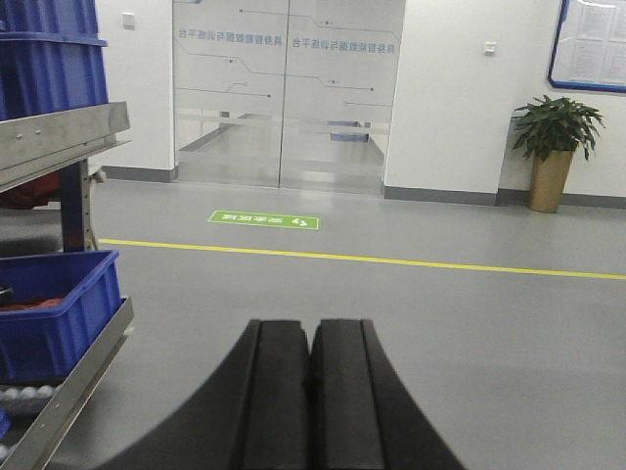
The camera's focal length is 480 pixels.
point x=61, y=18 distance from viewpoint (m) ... 1.00
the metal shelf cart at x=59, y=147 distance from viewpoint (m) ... 0.92
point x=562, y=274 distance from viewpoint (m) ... 2.67
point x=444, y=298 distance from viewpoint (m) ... 2.31
